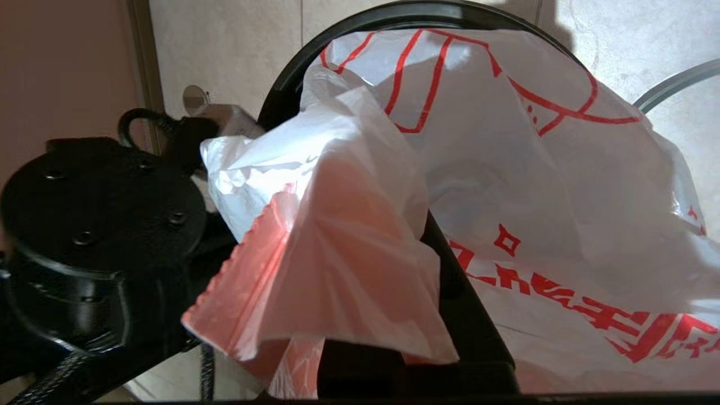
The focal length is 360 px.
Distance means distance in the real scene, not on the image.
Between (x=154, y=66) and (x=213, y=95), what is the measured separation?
0.443 feet

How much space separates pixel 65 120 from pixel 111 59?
127 millimetres

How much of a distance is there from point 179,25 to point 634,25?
67.1cm

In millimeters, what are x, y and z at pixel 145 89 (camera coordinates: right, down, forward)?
(-389, -205, 666)

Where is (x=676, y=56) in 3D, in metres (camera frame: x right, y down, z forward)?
(0.323, -0.147, 0.366)

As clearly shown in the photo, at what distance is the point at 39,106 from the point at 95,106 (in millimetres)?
76

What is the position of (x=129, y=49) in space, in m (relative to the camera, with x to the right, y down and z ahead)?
(-0.396, -0.264, 0.629)

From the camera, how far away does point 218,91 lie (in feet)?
2.127

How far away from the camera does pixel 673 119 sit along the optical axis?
0.382 m

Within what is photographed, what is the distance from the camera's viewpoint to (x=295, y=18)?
1.764ft

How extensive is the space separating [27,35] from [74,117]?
0.115 meters

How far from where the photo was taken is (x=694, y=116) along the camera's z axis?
374 millimetres

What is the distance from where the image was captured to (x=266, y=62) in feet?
1.920

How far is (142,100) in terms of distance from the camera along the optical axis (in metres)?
0.666

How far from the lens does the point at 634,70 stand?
38.3cm

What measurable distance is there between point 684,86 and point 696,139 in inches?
2.24

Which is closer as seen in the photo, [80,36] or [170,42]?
[80,36]

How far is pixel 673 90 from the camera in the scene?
0.374 m

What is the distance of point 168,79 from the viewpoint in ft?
2.272

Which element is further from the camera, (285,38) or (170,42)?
(170,42)
